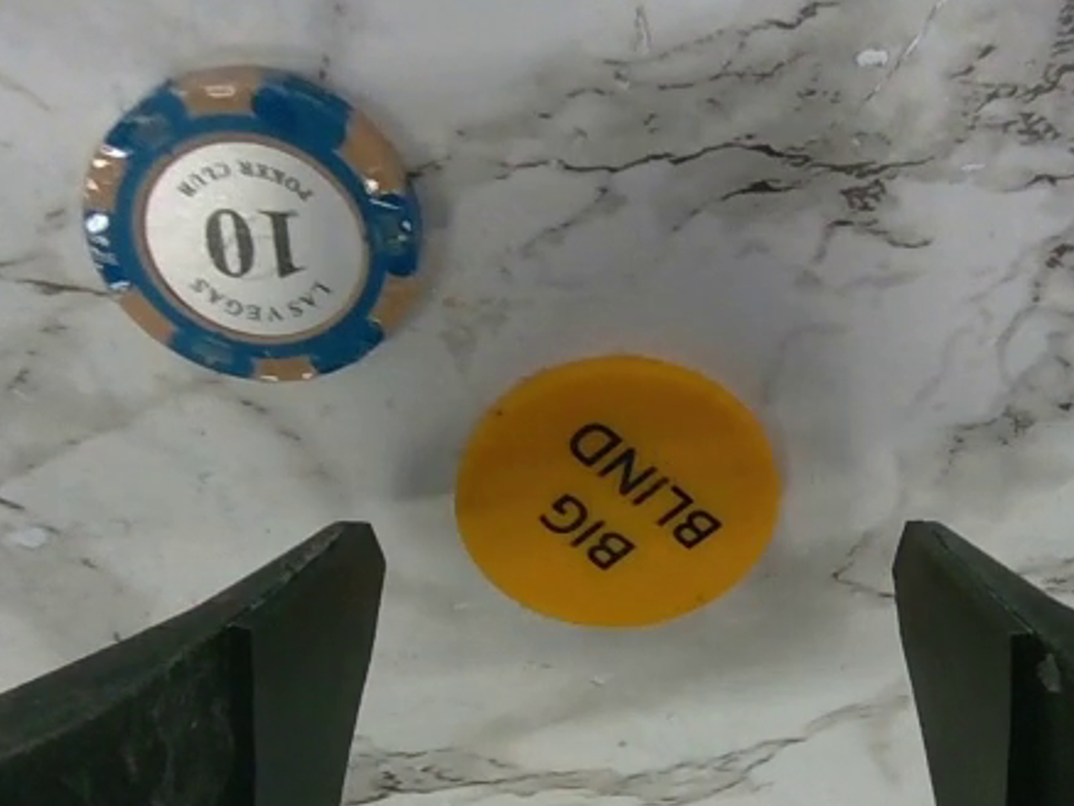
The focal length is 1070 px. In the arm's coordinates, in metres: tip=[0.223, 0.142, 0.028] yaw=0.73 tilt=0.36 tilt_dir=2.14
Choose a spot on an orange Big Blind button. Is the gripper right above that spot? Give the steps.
Orange Big Blind button: pixel (615, 492)
Spot straight below the gripper: (639, 493)
Offset right in the picture ≈ -0.004 m
Offset up in the picture ≈ 0.001 m
Picture right, in the arm's axes = (cos(yaw), sin(yaw)) = (cos(0.73), sin(0.73)) = (0.745, 0.667)
Picture up, in the arm's axes = (-sin(yaw), cos(yaw)) = (-0.667, 0.745)
Move = offset right × picture right + offset up × picture up = -0.004 × (0.745, 0.667) + 0.001 × (-0.667, 0.745) = (-0.004, -0.002) m
Goal = tip + move = (0.223, 0.142) + (-0.004, -0.002) = (0.219, 0.140) m
Distance to move = √((-0.004)² + (-0.002)²) = 0.004 m
Lined up (within 0.02 m)? 0.004 < 0.02, so yes
